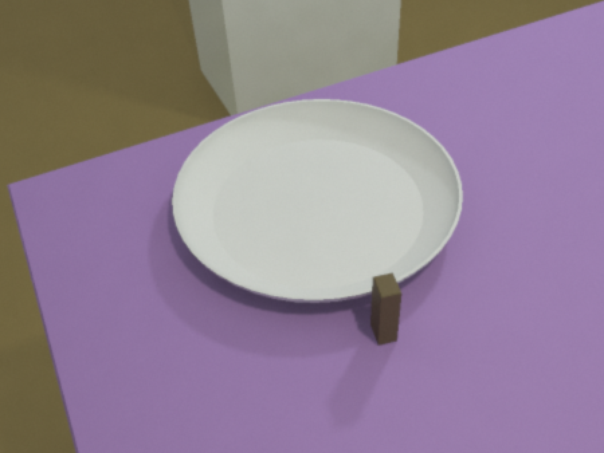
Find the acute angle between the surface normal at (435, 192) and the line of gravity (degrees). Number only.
33
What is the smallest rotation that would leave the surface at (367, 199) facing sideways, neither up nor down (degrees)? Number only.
90
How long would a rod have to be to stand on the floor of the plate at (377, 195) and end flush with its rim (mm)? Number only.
26
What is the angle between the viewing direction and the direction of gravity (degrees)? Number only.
44
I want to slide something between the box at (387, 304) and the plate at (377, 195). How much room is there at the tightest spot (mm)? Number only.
10
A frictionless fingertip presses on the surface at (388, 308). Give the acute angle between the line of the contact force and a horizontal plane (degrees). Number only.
0
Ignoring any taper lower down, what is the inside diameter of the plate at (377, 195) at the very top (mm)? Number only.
242
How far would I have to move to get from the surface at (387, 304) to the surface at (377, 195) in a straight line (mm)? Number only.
165
